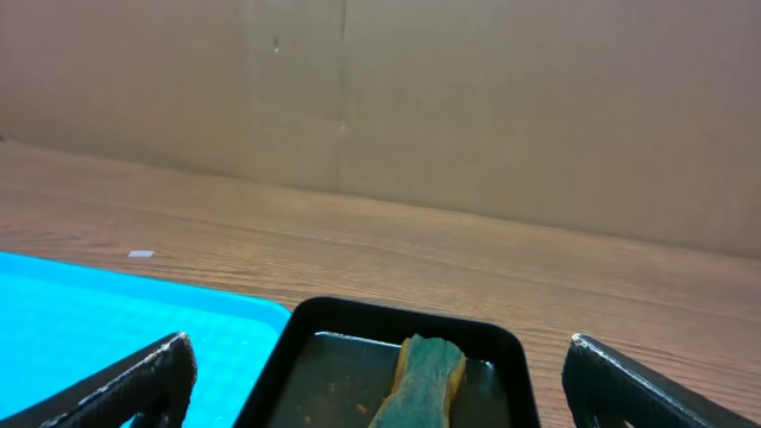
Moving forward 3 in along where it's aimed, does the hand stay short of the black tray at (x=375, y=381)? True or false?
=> true
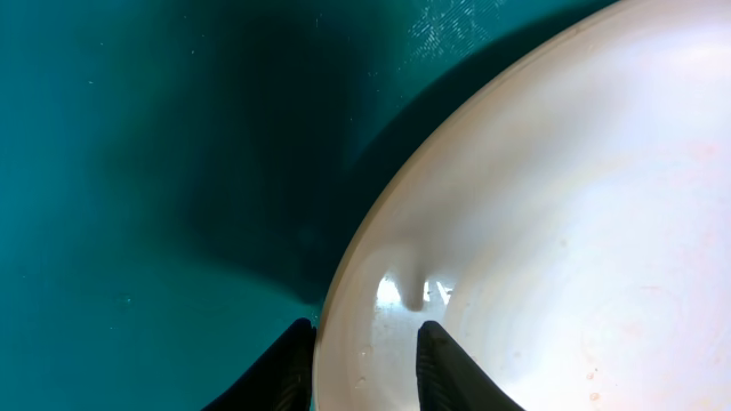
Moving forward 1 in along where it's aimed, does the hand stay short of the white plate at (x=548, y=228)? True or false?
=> false
